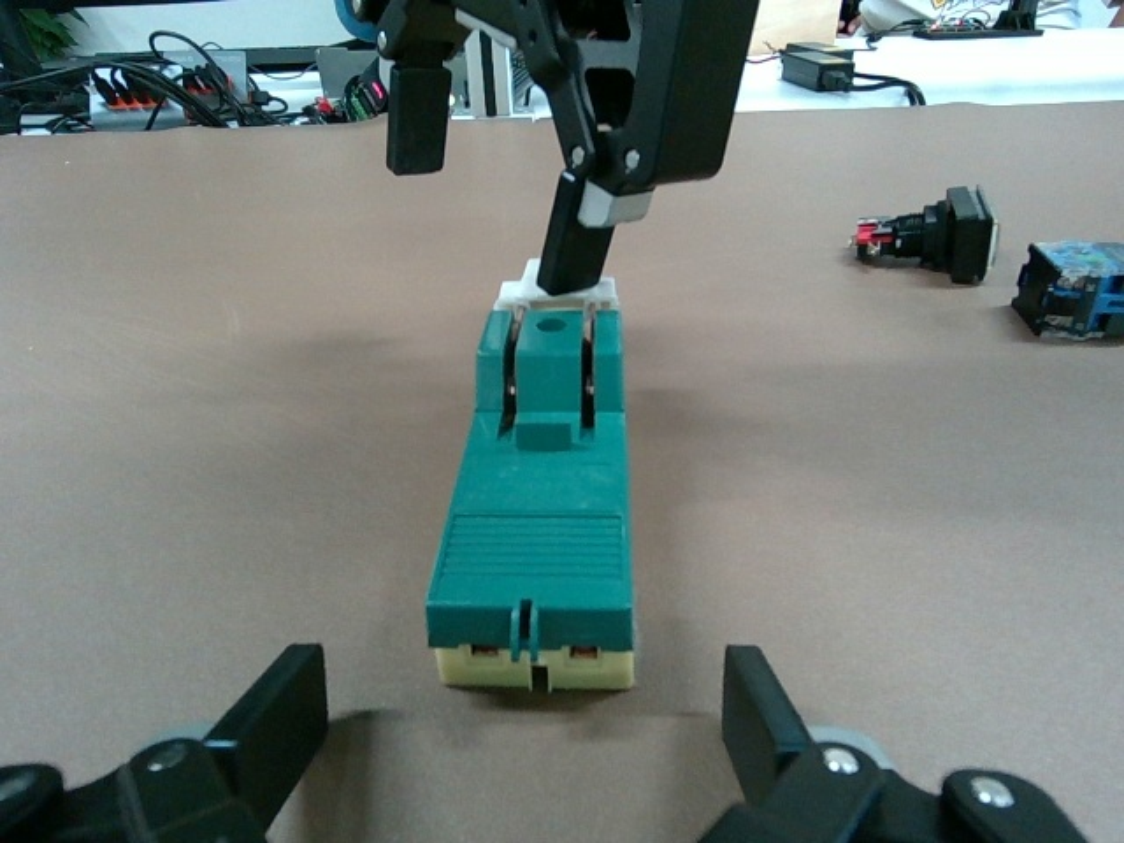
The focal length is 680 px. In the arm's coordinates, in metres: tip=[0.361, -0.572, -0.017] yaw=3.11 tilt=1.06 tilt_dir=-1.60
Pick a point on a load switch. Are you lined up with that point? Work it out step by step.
Load switch: pixel (534, 511)
Where the gripper would land, going straight down: (524, 686)
Gap right in the picture ≈ 0.003 m
Gap up in the picture ≈ 0.019 m
Picture right, in the arm's axes = (cos(yaw), sin(yaw)) = (cos(3.11), sin(3.11)) = (-1.000, 0.032)
Picture up, in the arm's axes = (-sin(yaw), cos(yaw)) = (-0.032, -1.000)
Move = gap right × picture right + gap up × picture up = 0.003 × (-1.000, 0.032) + 0.019 × (-0.032, -1.000) = (-0.004, -0.019) m
Goal = tip + move = (0.361, -0.572) + (-0.004, -0.019) = (0.357, -0.591) m
Length of the move = √((-0.004)² + (-0.019)²) = 0.019 m
Lined up (within 0.02 m)? 0.019 < 0.02, so yes
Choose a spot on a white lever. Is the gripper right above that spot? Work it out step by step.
White lever: pixel (603, 295)
Where the gripper would land, going straight down: (524, 686)
Gap right in the picture ≈ 0.024 m
Gap up in the picture ≈ 0.101 m
Picture right, in the arm's axes = (cos(yaw), sin(yaw)) = (cos(3.11), sin(3.11)) = (-1.000, 0.032)
Picture up, in the arm's axes = (-sin(yaw), cos(yaw)) = (-0.032, -1.000)
Move = gap right × picture right + gap up × picture up = 0.024 × (-1.000, 0.032) + 0.101 × (-0.032, -1.000) = (-0.027, -0.100) m
Goal = tip + move = (0.361, -0.572) + (-0.027, -0.100) = (0.334, -0.672) m
Length of the move = √((-0.027)² + (-0.100)²) = 0.104 m
Lined up (within 0.02 m)? 0.104 ≥ 0.02, so no
